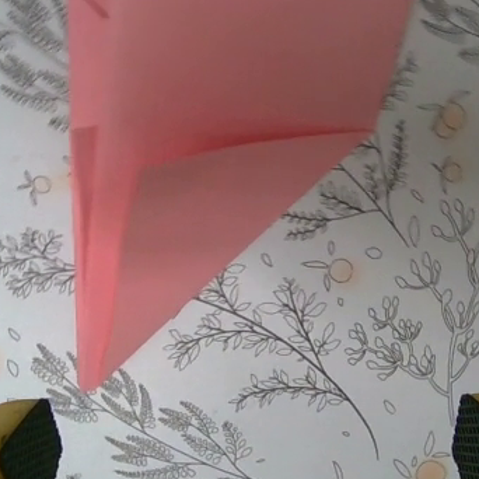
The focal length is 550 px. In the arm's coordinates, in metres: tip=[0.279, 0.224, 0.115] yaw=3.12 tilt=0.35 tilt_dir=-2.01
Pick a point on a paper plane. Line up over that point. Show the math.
Paper plane: at (220, 60)
Where the gripper would land: (212, 283)
Offset right in the image: about 0.003 m
Offset up in the image: about 0.074 m
Image right, in the arm's axes = (cos(yaw), sin(yaw)) = (cos(3.12), sin(3.12)) = (-1.000, 0.022)
Image up, in the arm's axes = (-sin(yaw), cos(yaw)) = (-0.022, -1.000)
Move = offset right * image right + offset up * image up = 0.003 * (-1.000, 0.022) + 0.074 * (-0.022, -1.000) = (-0.005, -0.074) m
New position = tip + move = (0.279, 0.224) + (-0.005, -0.074) = (0.274, 0.150) m
Length of the move = sqrt((-0.005)^2 + (-0.074)^2) = 0.074 m
Lined up before the move (within 0.02 m)? 0.074 >= 0.02, so no
